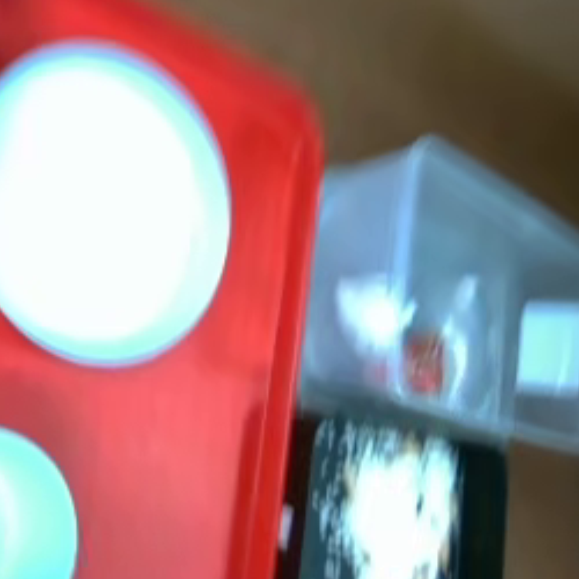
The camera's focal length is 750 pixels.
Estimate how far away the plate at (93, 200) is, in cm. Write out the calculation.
True size ≈ 19.9 cm
Edges: (94, 45), (94, 364)
Size in pixels = 364 - 45 = 319 px
Distance from the camera = focal length × true size / size in pixels = 750 × 19.9 / 319 = 46.8 cm
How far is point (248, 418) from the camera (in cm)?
52.9
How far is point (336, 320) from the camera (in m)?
0.58
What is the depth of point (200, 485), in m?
0.49
